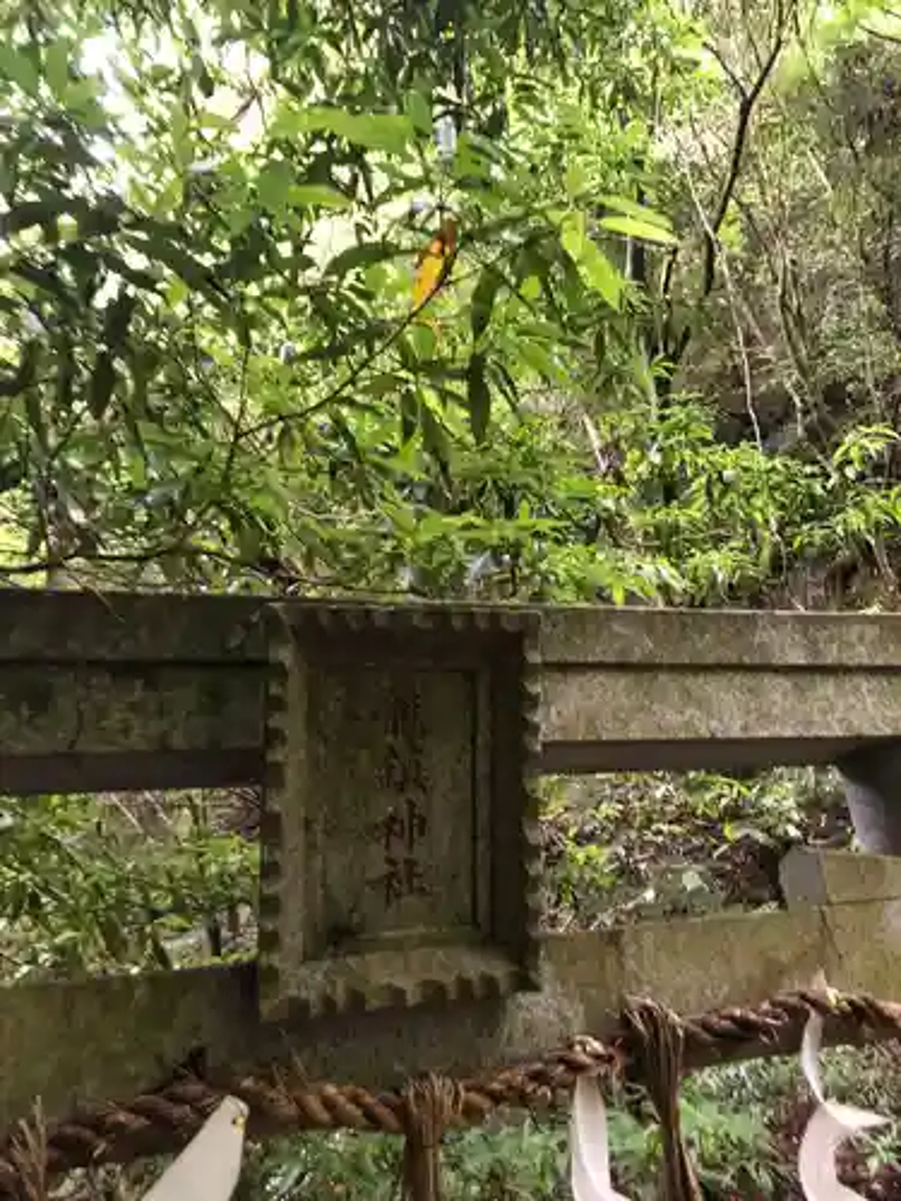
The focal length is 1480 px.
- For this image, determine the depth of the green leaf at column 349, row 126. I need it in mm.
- 1377 millimetres
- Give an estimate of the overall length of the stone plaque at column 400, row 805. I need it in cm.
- 46.4 centimetres
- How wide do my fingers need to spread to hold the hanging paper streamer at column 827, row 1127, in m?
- 0.100 metres
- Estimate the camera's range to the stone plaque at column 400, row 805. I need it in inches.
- 67.9 inches
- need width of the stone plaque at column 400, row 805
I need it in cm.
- 30.8 centimetres
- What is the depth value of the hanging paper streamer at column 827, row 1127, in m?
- 1.802 metres
